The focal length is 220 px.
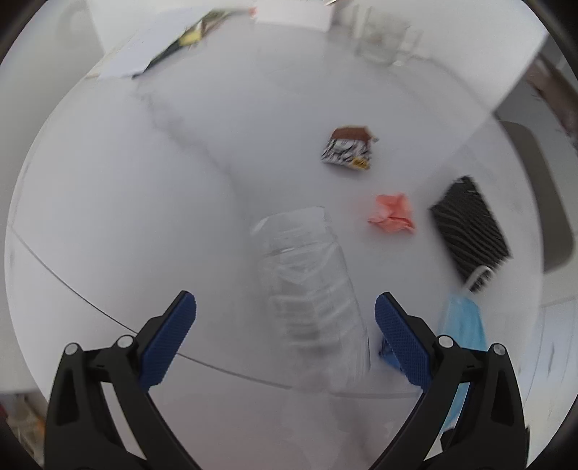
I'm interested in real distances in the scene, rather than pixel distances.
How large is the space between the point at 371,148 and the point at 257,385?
0.270m

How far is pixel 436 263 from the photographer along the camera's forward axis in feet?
0.635

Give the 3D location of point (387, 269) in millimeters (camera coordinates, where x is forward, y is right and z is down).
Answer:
(189, 94, 31)

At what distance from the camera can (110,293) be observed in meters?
0.163

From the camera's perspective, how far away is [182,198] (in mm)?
199

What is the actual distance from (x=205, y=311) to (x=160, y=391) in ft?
0.309

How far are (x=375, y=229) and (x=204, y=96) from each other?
0.274 meters

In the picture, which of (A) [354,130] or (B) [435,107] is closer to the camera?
(A) [354,130]

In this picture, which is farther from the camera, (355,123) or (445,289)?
(355,123)

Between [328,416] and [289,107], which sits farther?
[289,107]

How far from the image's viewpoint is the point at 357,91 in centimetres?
27.1

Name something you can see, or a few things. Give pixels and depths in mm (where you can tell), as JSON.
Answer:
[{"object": "crushed clear plastic bottle", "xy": [310, 289]}, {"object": "white round table", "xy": [108, 216], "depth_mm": 187}]

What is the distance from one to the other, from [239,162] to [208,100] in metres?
0.125

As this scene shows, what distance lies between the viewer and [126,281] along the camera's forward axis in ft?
0.554

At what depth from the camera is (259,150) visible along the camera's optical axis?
22.1cm

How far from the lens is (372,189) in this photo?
21.5 cm

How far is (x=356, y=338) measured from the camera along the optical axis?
0.552 feet

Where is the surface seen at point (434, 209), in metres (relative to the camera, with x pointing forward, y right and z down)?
(0.199, 0.161, -0.028)
